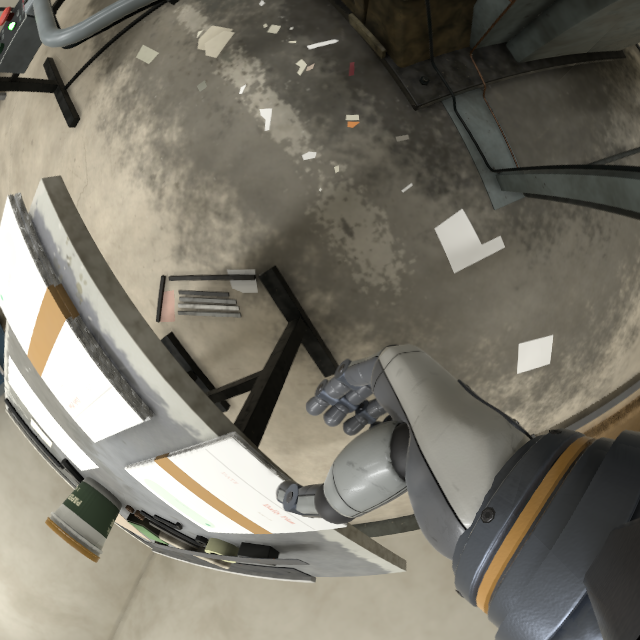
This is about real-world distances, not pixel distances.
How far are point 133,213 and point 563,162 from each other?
1.49 meters

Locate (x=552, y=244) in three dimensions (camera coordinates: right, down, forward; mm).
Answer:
(750, -243, 672)

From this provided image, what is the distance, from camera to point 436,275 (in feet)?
2.60

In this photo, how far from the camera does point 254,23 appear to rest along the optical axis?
0.51m

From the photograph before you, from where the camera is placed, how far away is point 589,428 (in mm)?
843

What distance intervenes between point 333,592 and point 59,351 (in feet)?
6.28

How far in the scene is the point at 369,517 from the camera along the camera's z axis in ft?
4.88

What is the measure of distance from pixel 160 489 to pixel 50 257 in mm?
272

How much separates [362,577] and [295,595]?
47.7cm

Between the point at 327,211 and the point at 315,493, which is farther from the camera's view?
the point at 327,211

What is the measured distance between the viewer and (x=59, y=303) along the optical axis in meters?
0.14

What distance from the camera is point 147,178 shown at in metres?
0.78

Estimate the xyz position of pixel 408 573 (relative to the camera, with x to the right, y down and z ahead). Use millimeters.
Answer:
(494, 1416, 1073)

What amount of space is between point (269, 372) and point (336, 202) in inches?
19.43

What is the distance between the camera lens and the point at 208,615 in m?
1.15

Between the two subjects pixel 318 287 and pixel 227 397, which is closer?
pixel 227 397

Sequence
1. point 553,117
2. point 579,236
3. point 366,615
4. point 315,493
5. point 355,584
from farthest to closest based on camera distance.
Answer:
point 355,584
point 366,615
point 579,236
point 553,117
point 315,493

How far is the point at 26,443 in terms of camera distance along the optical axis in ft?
4.49

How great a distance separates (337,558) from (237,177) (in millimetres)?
923

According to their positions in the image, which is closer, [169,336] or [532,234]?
[532,234]

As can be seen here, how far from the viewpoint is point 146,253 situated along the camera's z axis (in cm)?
90.8

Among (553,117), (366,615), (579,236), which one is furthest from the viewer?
(366,615)

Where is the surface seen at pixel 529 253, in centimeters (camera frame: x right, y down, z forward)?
(66.1, -21.0, 70.4)
